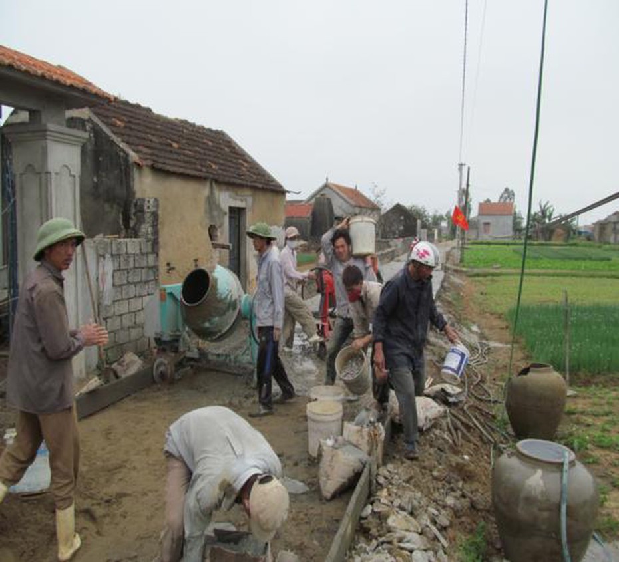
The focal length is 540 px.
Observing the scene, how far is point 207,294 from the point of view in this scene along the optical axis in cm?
642

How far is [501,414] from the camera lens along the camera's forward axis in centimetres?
652

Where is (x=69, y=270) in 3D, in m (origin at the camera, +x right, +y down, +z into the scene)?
(-2.68, -0.12, 6.07)

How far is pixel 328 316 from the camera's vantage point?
9.12 meters

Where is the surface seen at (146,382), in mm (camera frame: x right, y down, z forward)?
(-2029, 1265, 6766)

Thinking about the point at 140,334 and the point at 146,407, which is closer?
the point at 146,407

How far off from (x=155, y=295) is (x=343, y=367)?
107 inches

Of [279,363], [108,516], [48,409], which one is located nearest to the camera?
[48,409]

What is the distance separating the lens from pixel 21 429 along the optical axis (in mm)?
3389

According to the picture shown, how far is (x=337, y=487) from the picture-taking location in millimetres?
4059

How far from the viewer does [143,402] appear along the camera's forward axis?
629 centimetres

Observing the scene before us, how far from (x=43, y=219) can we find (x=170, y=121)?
242 inches

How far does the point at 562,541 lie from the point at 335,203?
4430cm

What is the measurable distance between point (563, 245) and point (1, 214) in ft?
159

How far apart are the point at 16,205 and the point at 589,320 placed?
33.9ft

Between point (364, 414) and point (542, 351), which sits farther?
point (542, 351)

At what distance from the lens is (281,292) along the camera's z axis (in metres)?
5.73

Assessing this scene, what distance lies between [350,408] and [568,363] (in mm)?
3341

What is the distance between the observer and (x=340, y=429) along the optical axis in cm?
472

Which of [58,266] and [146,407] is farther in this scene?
[146,407]

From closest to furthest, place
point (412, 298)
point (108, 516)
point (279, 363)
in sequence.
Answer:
1. point (108, 516)
2. point (412, 298)
3. point (279, 363)

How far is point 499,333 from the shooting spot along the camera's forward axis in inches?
472

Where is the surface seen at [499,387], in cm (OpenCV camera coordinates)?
(278, 156, 796)
